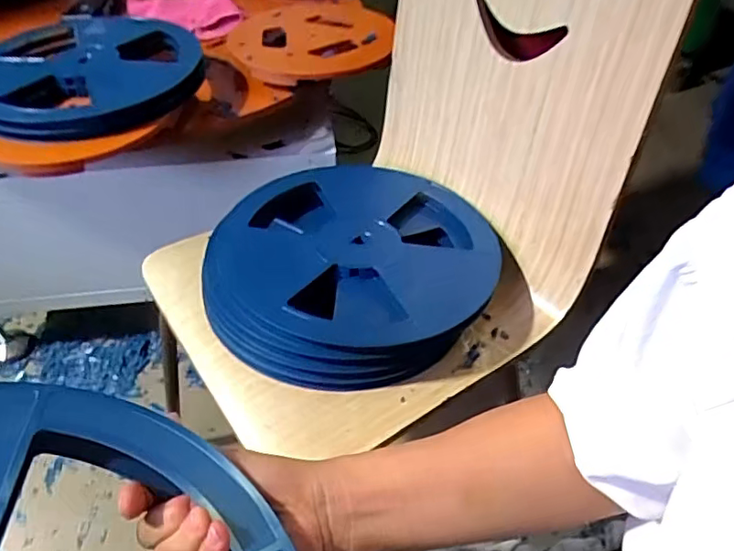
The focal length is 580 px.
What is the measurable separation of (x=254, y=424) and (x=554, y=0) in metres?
0.510

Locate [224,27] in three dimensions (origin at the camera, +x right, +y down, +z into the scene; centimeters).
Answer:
(-23.7, -41.3, 95.7)

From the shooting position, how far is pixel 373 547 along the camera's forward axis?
345mm

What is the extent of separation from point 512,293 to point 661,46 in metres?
0.310

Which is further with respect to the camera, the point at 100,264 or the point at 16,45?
the point at 100,264

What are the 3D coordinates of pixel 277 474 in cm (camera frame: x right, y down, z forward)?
(-5.3, 11.8, 34.3)

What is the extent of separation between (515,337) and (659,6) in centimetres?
34.7

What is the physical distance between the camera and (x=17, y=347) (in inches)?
43.12

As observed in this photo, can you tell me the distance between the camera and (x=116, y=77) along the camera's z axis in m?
0.754

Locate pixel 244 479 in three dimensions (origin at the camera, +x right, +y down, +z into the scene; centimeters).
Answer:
(-7.0, 11.6, 32.9)

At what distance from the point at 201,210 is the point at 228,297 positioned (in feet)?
1.354

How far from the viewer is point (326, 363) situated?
0.578m

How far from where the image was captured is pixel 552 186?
64.8 centimetres

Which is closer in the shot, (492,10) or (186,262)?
(492,10)

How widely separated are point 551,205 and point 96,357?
875 millimetres

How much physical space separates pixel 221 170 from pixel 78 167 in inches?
10.11

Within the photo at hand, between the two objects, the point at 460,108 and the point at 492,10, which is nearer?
the point at 492,10

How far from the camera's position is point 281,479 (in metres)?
0.341

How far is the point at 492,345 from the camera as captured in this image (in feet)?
2.144

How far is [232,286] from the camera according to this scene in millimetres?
610

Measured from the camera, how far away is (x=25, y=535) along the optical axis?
34.00 inches

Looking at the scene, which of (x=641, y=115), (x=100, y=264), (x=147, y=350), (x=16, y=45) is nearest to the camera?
(x=641, y=115)

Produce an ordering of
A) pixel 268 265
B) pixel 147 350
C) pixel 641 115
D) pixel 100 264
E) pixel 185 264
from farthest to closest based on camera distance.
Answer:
pixel 147 350, pixel 100 264, pixel 185 264, pixel 268 265, pixel 641 115
